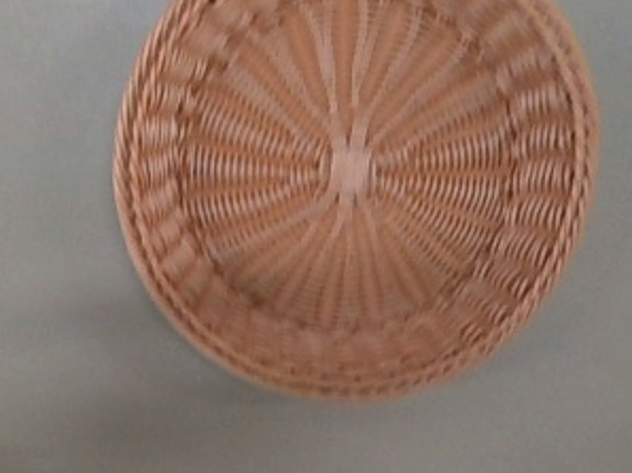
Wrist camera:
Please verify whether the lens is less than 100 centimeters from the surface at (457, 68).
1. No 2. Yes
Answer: 2
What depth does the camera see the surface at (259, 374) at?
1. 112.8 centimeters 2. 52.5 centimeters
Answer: 2
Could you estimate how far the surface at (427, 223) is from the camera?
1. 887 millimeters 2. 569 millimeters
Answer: 2
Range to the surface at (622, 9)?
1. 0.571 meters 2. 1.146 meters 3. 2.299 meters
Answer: 1
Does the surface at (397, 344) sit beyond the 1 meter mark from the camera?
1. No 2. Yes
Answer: 1
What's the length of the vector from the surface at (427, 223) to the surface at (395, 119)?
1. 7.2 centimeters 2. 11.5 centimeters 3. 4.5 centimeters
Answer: 1
